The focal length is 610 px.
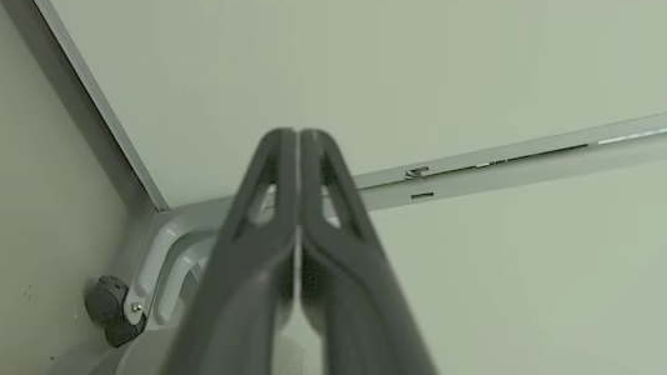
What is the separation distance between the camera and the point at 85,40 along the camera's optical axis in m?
0.78

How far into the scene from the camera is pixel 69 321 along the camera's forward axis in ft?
2.68

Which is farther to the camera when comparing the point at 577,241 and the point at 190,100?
the point at 577,241

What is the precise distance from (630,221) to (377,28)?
1.733 ft

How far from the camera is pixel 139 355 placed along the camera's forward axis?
2.408 ft

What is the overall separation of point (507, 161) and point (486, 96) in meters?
0.13

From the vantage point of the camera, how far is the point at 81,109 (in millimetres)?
913

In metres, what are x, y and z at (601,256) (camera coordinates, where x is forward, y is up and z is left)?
(1.059, -0.111, -0.436)

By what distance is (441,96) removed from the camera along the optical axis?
0.85 m

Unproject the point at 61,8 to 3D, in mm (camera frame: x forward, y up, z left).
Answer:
(751, 232, 353)

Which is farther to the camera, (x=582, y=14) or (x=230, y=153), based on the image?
(x=230, y=153)

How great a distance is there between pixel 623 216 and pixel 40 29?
928mm

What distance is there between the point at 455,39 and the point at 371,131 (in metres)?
0.18

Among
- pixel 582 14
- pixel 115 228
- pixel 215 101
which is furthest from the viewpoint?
pixel 115 228

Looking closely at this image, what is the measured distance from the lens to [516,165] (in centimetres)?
94.1

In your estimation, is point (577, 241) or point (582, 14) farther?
point (577, 241)

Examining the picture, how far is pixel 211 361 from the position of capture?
2.62 inches

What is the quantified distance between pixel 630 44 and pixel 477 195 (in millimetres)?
305

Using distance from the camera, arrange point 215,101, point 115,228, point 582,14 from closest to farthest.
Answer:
point 582,14, point 215,101, point 115,228

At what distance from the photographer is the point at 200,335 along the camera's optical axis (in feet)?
0.23

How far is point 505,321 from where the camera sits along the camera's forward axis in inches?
45.86

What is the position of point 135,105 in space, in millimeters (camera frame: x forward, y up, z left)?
(856, 117, 283)

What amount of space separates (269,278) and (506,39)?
779 mm
